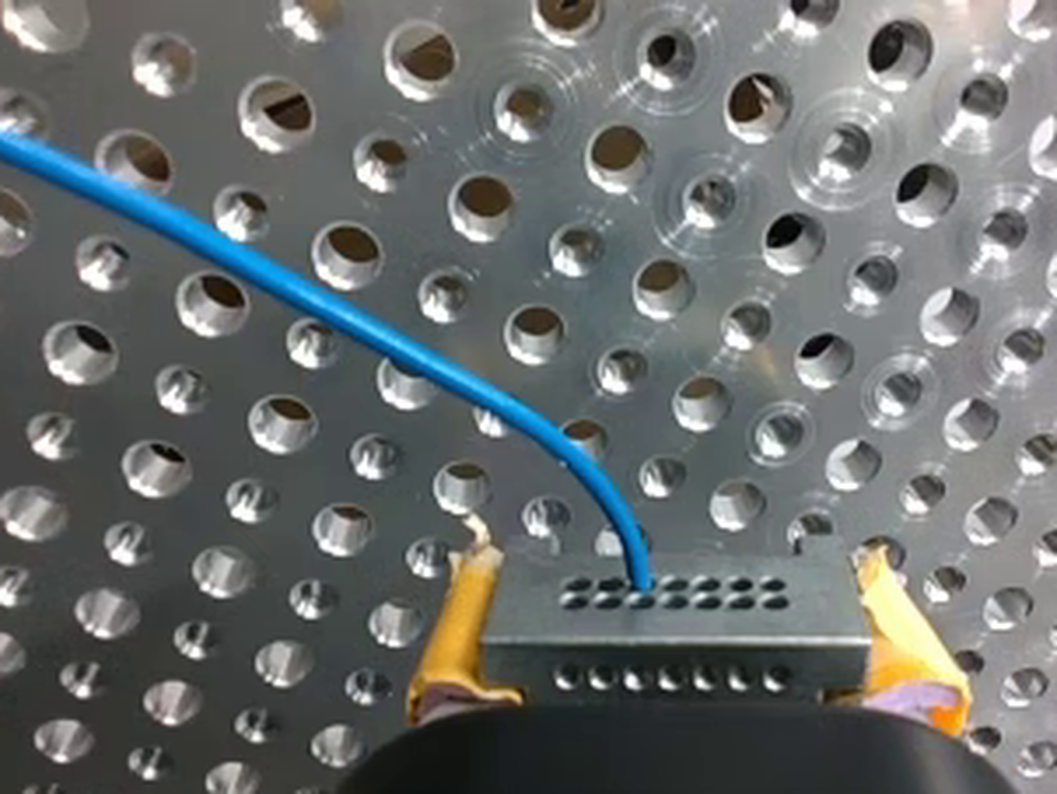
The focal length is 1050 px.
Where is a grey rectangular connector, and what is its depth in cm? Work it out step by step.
Position in the image: (747, 627)
Opposite edges: (487, 625), (861, 618)
Size in the image = √((861 − 487)² + (625 − 618)²) = 374 px
True size ≈ 4.0 cm
Distance = focal length × true size / size in the image = 1050 × 4.0 / 374 = 11.2 cm
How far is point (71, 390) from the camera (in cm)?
15.1
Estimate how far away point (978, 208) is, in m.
0.155
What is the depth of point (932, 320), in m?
0.165
